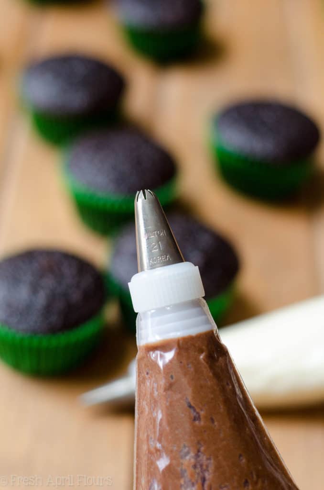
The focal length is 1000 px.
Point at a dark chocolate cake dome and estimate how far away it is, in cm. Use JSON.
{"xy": [119, 162], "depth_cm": 54.6}
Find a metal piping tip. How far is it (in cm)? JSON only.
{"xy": [154, 234], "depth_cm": 33.0}
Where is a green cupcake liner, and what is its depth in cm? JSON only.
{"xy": [131, 315], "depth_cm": 48.7}
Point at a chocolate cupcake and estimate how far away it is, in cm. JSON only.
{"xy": [192, 251], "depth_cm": 49.2}
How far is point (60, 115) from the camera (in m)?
0.600
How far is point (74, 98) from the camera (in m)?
0.601
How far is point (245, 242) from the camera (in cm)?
56.0
